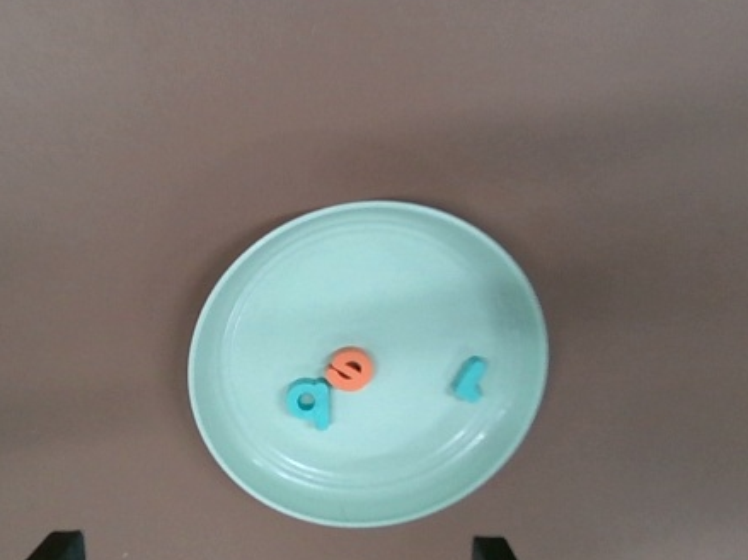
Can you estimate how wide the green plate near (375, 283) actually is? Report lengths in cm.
19.8 cm
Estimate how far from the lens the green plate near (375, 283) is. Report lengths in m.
0.365 m
